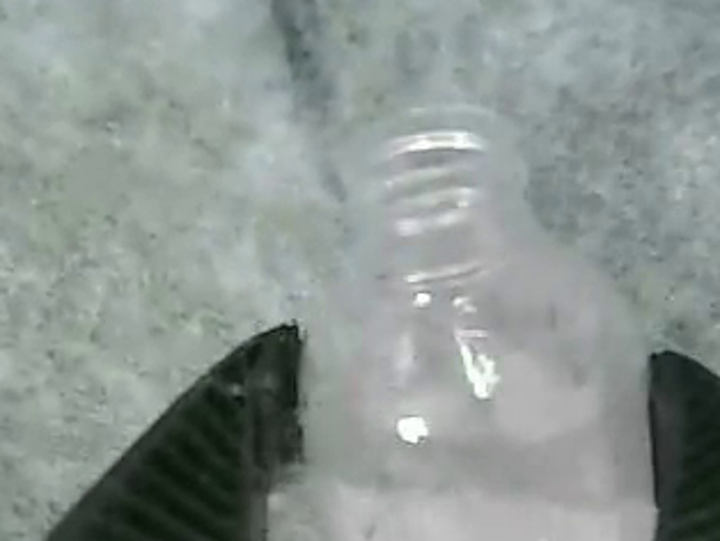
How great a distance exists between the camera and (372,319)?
0.135 m

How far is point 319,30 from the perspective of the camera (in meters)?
0.124

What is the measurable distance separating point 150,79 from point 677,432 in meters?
0.078

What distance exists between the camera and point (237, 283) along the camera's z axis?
0.488ft

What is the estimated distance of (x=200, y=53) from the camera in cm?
13.0

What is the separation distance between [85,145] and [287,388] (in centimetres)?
4.3

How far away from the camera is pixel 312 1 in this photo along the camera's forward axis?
122 millimetres

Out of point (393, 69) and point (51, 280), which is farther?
point (51, 280)

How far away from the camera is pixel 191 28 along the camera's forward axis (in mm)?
129

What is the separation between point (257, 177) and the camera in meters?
0.138

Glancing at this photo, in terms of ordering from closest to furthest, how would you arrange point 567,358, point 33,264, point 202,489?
point 202,489 → point 567,358 → point 33,264

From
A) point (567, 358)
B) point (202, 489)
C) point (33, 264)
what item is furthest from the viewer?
point (33, 264)

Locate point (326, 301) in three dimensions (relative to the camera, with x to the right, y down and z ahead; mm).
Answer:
(-4, 4, 139)

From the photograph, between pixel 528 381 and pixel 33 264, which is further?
pixel 33 264

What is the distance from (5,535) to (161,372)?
5.3cm

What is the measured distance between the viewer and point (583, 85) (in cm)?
11.9

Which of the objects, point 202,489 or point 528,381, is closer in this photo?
point 202,489

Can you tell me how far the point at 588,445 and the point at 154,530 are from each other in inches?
2.29

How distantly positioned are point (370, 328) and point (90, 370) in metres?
0.052

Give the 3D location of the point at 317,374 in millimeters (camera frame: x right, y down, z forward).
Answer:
(-5, 14, 140)

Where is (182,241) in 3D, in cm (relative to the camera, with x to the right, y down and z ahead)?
(-2.4, -0.4, 14.7)

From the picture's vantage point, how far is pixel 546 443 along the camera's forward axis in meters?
0.135
